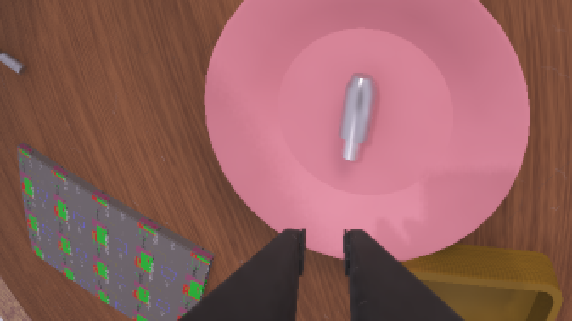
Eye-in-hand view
> Before approaching the plate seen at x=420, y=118, how far must I move horizontally and vertically to be lined up?
[a] 5.1 centimetres left, 0.7 centimetres up
[b] 5.1 centimetres right, 0.7 centimetres up
[b]
> What's the remaining forward stroke to the drill bit?
[a] 10.1 centimetres
[b] 17.6 centimetres
[c] 5.8 centimetres
[d] 3.3 centimetres
[b]
> Gripper vs the book in the camera picture: move up or move down to point straight at it?
[a] down
[b] up
[a]
> left/right distance from the fingertips to the book
[a] 19.8 centimetres left
[b] 19.8 centimetres right
[a]
> wrist camera: gripper needs up or down to point at the drill bit?
[a] up
[b] down
[a]
> vertical distance from gripper axis to the plug (tool frame) in centimetres?
1.0 centimetres up
